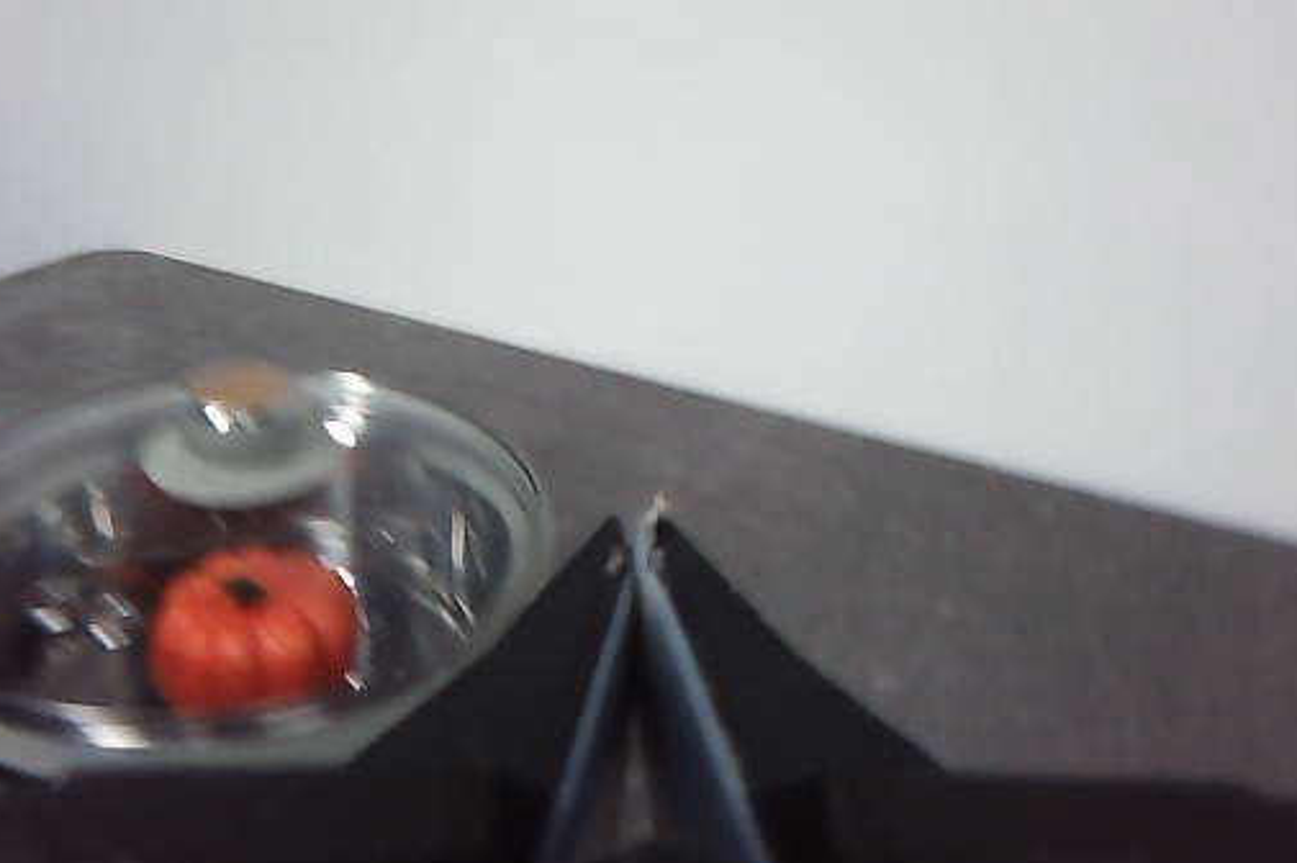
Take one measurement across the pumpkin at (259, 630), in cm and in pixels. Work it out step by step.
Actual size ~ 7.8 cm
Edges: (150, 630), (355, 630)
Size in pixels = 355 - 150 = 205 px
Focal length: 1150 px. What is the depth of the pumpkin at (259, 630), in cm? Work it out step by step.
Depth = focal length * actual size / size in pixels = 1150 * 7.8 / 205 = 43.8 cm
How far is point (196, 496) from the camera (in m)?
0.42
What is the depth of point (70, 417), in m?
0.52
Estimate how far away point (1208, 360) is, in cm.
76.0
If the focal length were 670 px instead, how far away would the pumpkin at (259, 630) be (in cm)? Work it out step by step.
Depth = focal length * actual size / size in pixels = 670 * 7.8 / 205 = 25.5 cm
